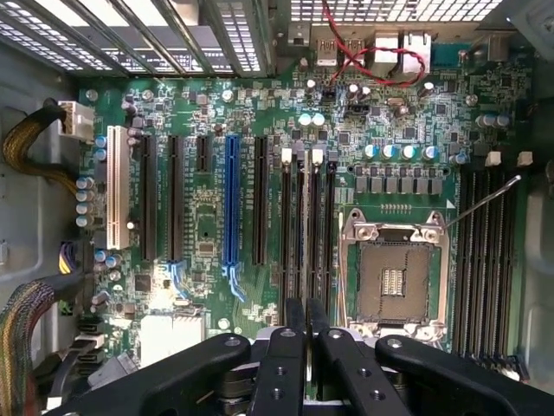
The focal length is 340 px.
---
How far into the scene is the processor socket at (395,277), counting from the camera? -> 24.1 cm.
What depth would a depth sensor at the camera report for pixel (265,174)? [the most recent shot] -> 23.7 cm.
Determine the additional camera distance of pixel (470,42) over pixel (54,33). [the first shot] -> 4.0 cm.
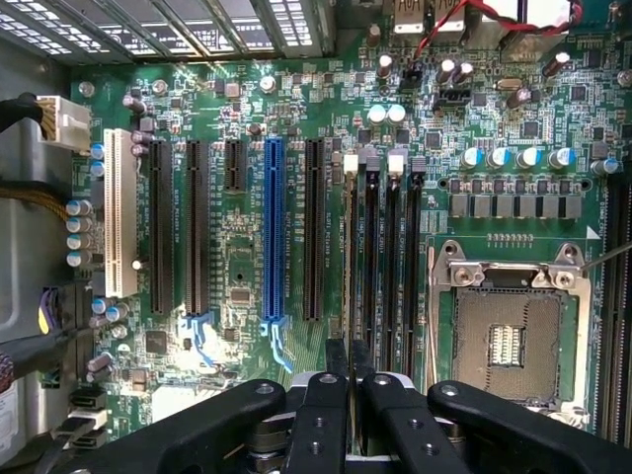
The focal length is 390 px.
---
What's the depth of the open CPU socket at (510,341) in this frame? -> 18.9 cm.
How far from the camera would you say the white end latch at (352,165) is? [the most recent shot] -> 17.9 cm.
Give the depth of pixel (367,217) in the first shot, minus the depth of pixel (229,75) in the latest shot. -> 4.2 cm.
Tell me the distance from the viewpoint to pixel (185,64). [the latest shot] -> 20.0 cm.
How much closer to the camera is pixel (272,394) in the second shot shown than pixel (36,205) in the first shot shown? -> 11.8 cm.
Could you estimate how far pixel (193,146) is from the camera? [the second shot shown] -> 19.3 cm.
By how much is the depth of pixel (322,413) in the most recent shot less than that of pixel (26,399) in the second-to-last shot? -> 8.9 cm.
